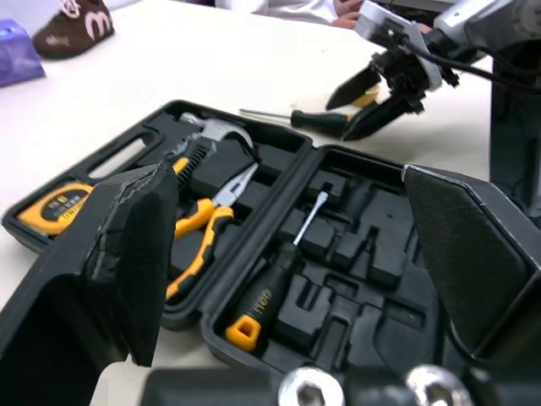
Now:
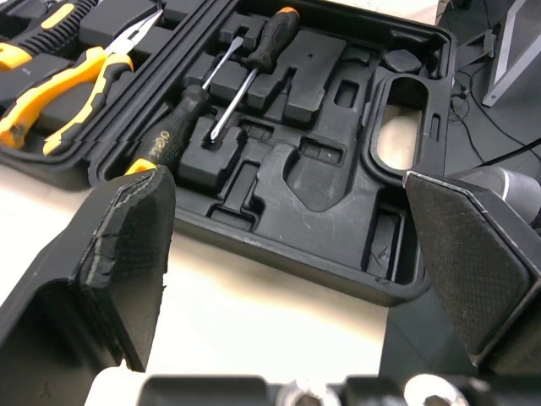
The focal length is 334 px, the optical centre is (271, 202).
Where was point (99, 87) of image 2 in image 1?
[208, 239]
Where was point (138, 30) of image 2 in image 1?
[238, 184]
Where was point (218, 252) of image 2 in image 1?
out of view
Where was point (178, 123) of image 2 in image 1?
[277, 281]
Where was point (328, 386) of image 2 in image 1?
on the gripper
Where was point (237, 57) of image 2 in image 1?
[322, 212]
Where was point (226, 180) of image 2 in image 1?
[317, 338]
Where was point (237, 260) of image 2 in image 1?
out of view
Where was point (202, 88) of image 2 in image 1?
[294, 244]
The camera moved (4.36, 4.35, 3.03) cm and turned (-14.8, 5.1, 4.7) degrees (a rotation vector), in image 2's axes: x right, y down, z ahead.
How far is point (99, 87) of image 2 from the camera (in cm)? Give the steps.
Same point in image 1: (208, 239)
Lens distortion: small
With the camera's turn undone = (208, 239) rotated by (14.8, -5.1, -4.7) degrees = (176, 159)
Shift in x = 176 - 99 = 77 px
Pixels from centre = 176 - 271 = -95 px
Depth = (focal length * move right - pixels from centre * move ahead) / shift = (334 * 4.36 - (-95) * 3.03) / 77 = (1456.24 - (-287.85)) / 77 = 1744.09 / 77 = 22.7 cm
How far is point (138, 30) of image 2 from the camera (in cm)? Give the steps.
Same point in image 1: (238, 184)
Lens distortion: small
With the camera's turn undone = (238, 184) rotated by (14.8, -5.1, -4.7) degrees = (200, 98)
Shift in y = 98 - 30 = 68 px
Pixels from centre = 98 - 202 = -104 px
Depth = (focal length * move down - pixels from centre * move ahead) / shift = (334 * 4.35 - (-104) * 3.03) / 68 = (1452.9 - (-315.12)) / 68 = 1768.02 / 68 = 26.0 cm
